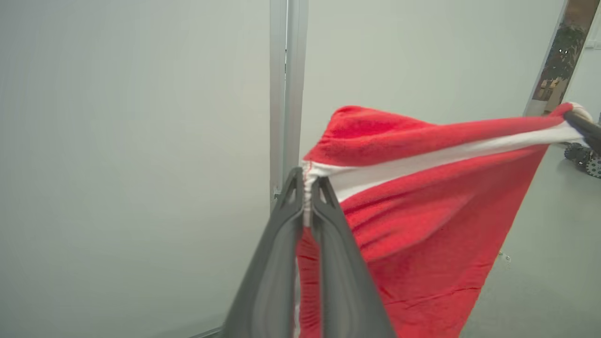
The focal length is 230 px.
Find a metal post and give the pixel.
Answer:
(286, 93)

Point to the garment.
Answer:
[422, 211]

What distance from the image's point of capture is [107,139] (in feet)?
1.007
